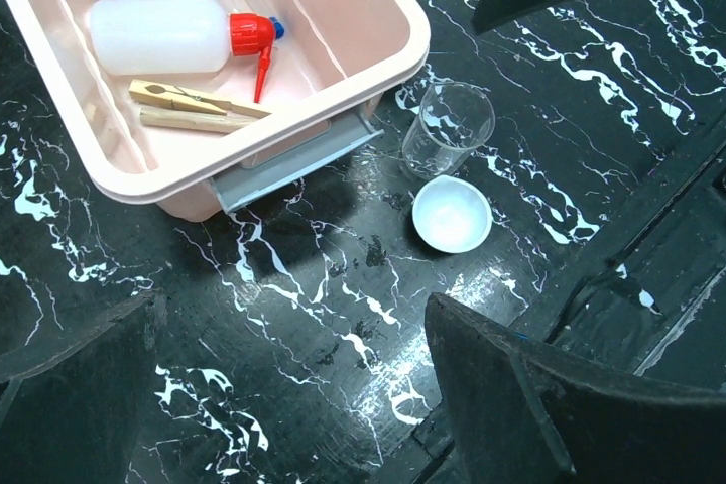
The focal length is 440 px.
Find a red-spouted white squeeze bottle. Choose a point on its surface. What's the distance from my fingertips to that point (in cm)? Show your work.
Where the fingertips would meet: pixel (293, 298), depth ≈ 14.9 cm
Red-spouted white squeeze bottle: pixel (153, 35), depth ≈ 35.8 cm
Forward = object depth - fingertip depth = 35.8 - 14.9 = 20.9 cm
Right of the fingertips ≈ -11.9 cm
Down from the fingertips ≈ -19.2 cm
Straight-line distance = √(forward² + right² + down²) = √(20.9² + (-11.9)² + (-19.2)²) = 30.8 cm
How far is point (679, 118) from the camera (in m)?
0.409
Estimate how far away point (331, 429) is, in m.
0.338
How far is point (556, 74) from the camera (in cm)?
41.6
